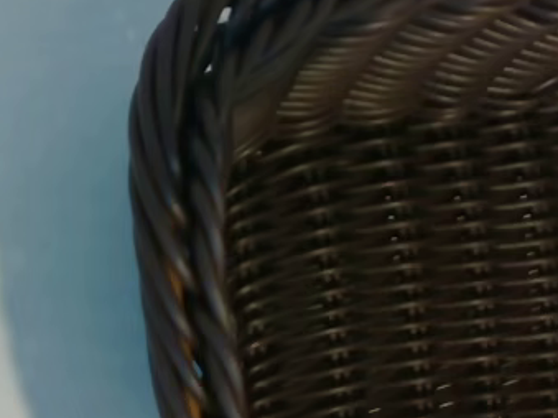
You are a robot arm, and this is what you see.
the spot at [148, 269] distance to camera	11.6 cm
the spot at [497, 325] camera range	19.9 cm
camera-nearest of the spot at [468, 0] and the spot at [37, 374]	the spot at [468, 0]
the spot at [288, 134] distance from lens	17.5 cm
